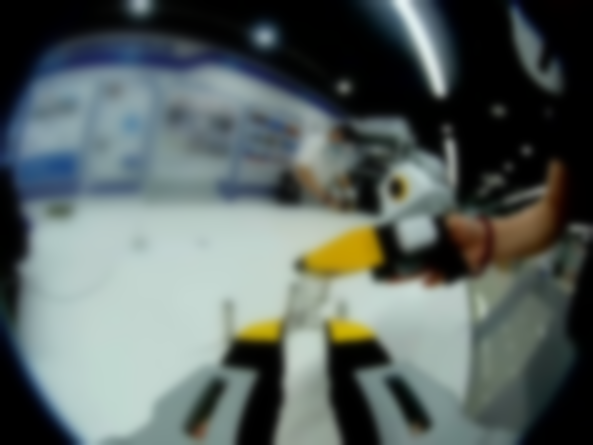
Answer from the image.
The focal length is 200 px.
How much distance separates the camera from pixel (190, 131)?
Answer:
1.69 m
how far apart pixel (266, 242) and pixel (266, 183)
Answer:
2.18 m
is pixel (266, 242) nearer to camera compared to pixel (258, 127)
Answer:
yes
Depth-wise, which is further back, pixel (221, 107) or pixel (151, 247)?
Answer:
pixel (221, 107)
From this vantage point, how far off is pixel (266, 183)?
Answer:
2.62 m
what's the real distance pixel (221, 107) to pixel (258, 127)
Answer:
0.57 m
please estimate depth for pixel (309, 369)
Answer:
0.17 m
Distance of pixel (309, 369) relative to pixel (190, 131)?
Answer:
2.26 m
